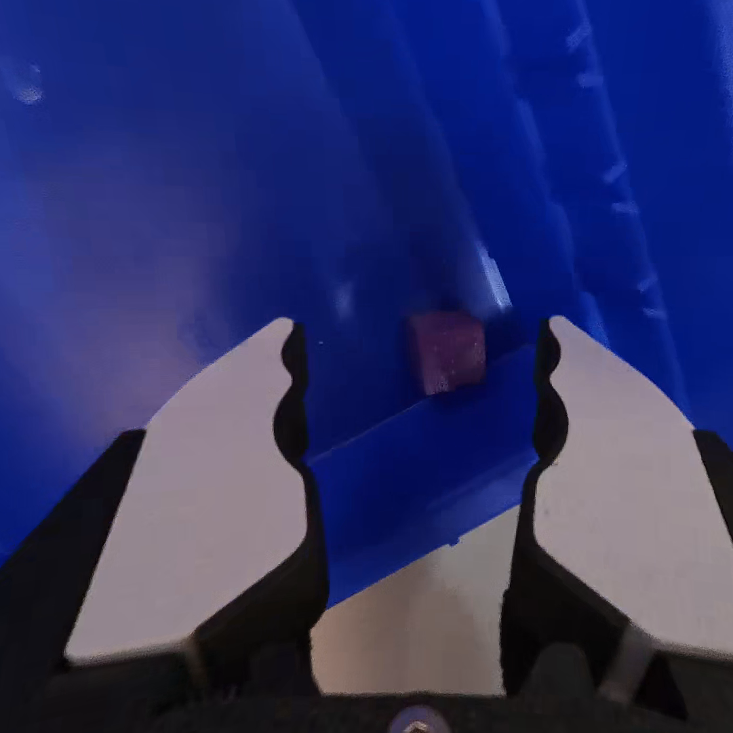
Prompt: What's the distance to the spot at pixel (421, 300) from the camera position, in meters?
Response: 0.177 m

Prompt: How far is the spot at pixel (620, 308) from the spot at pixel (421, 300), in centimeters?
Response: 7.1 cm

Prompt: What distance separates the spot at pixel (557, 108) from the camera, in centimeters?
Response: 10.1 cm

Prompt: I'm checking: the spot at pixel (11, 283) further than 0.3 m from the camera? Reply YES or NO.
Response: NO

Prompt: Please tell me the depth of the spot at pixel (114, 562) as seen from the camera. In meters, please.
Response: 0.073 m

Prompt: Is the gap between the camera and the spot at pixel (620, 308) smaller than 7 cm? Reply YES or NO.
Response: NO

